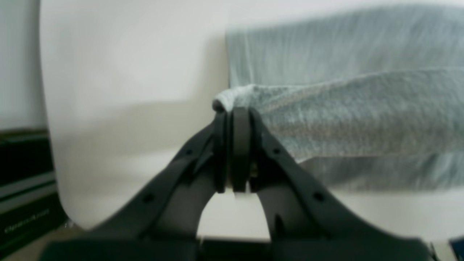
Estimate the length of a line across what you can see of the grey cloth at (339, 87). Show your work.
Real span ≈ 15.2 cm
Edge pixels: (339, 14), (339, 188)
Span in pixels = 188 - 14 = 174 px
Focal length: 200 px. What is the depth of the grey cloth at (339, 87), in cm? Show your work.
Distance = focal length · real span / span in pixels = 200 · 15.2 / 174 = 17.5 cm
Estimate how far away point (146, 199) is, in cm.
6.1
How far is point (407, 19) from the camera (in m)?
0.161
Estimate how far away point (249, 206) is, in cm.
20.5
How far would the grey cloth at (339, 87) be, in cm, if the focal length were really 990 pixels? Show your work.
Distance = focal length · real span / span in pixels = 990 · 15.2 / 174 = 86.5 cm
